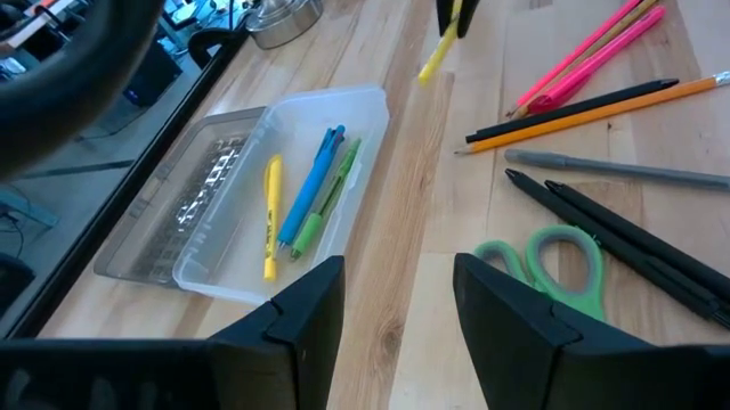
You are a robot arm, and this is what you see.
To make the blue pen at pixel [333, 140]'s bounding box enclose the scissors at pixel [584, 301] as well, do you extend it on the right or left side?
Right
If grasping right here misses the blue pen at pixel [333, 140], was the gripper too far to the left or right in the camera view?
Right
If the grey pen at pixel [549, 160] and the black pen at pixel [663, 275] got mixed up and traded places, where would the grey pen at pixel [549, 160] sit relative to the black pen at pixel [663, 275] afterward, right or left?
Right
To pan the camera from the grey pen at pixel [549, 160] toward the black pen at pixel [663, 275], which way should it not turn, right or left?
Left
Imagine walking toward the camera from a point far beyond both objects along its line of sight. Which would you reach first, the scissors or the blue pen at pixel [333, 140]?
The blue pen
